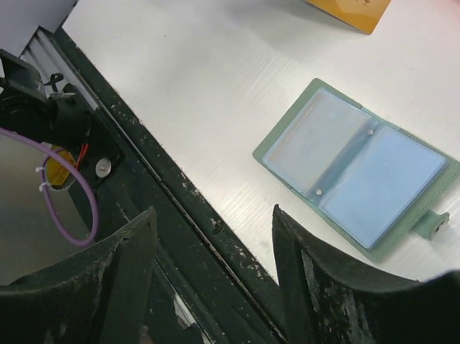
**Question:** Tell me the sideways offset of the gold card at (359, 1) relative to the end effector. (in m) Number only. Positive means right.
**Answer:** +0.143

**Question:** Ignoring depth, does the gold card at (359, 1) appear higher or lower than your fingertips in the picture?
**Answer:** Higher

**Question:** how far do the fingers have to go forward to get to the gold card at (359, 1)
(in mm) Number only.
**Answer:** 265

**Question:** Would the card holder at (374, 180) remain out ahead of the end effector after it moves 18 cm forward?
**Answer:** No

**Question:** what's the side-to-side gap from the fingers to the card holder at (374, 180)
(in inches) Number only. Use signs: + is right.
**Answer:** +5.2

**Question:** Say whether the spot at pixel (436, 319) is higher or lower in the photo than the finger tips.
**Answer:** Lower

